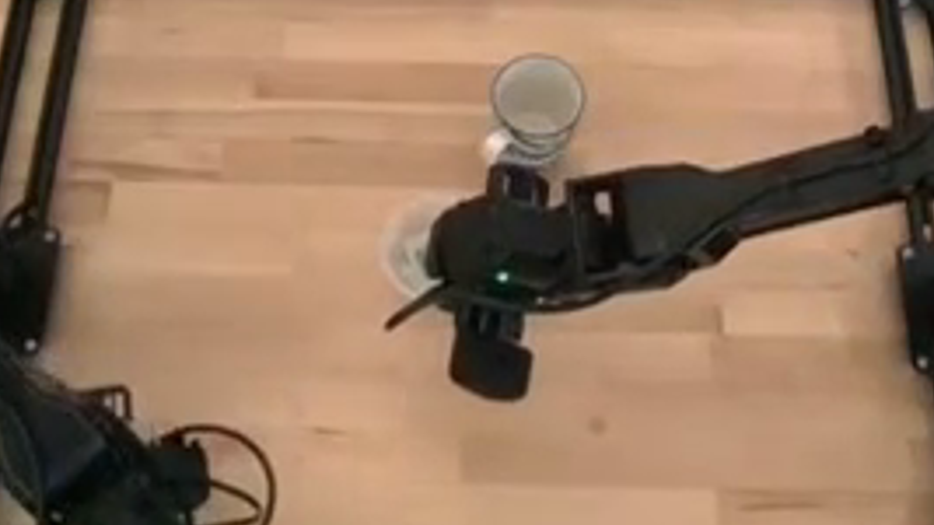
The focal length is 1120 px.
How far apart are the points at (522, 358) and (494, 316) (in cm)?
3.9
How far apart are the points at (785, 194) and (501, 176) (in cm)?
26.0
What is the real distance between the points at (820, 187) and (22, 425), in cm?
52.9
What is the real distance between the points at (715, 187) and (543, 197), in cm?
20.9
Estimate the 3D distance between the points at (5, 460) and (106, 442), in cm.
6.3
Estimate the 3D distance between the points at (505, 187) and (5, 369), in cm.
39.4
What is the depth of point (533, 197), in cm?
91.1
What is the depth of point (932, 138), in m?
0.674
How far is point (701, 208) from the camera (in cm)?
73.2
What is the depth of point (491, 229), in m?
0.755
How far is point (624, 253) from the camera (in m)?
0.749
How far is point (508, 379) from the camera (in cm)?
85.3
